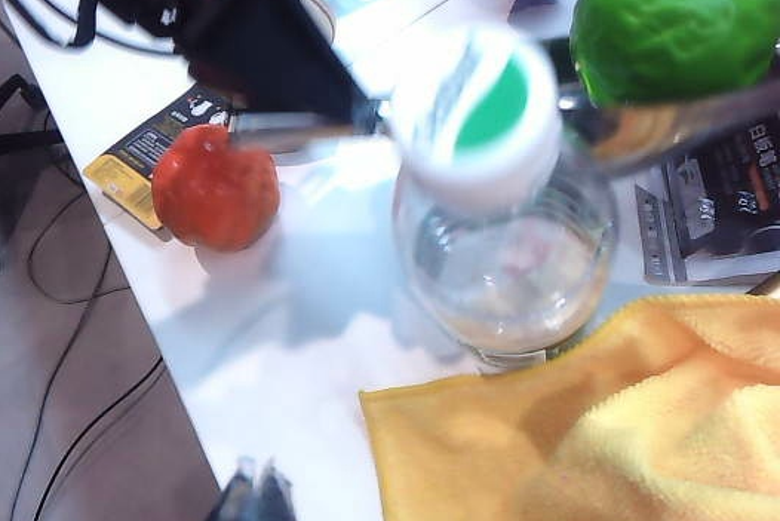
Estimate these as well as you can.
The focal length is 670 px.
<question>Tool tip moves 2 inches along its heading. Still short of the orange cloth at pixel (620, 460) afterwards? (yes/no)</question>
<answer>Yes</answer>
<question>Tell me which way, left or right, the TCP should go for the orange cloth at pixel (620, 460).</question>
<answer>right</answer>
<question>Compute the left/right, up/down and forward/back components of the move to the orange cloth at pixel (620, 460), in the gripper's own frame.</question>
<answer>4.0 inches right, 3.5 inches down, 3.1 inches forward</answer>
